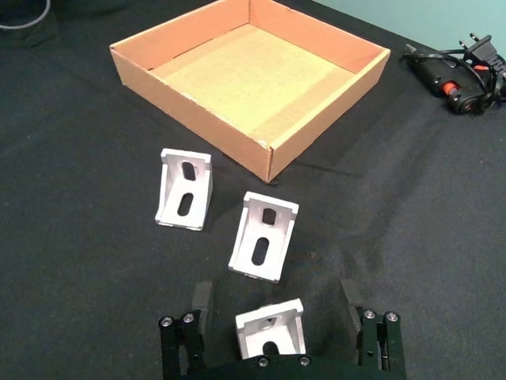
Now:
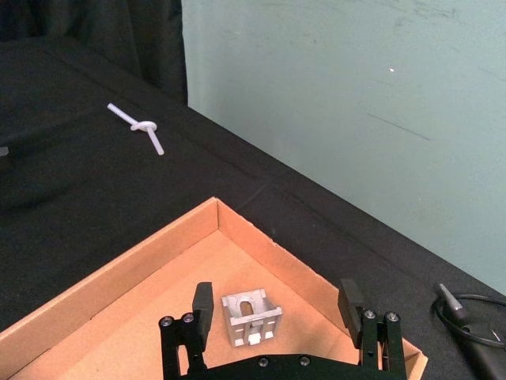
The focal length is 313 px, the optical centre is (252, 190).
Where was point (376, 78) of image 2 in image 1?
out of view
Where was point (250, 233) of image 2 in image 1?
[273, 11]
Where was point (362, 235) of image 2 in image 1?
[353, 27]
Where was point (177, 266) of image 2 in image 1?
[223, 38]
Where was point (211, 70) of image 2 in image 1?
out of view
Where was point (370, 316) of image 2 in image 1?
on the gripper
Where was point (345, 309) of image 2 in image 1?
on the gripper
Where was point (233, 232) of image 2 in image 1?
[260, 18]
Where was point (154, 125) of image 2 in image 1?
out of view
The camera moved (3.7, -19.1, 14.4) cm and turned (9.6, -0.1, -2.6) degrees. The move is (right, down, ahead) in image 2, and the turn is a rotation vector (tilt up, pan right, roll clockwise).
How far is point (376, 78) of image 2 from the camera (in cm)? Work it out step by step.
Match in image 1: out of view, so can't triangulate
Estimated depth ≈ 55.0 cm
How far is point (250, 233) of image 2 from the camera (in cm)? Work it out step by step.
Match in image 1: (273, 11)
Lens distortion: small
Without the rotation = (273, 11) rotated by (-9.6, 0.1, 2.6) degrees = (278, 76)
Shift in y = 76 − 233 = -157 px
Pixels from centre = 76 − 190 = -114 px
Depth = (focal length × move down − pixels from centre × move ahead) / shift = (313 × (-19.1) − (-114) × 14.4) / (-157) = (-5978.3 − (-1641.6)) / (-157) = -4336.7 / (-157) = 27.6 cm
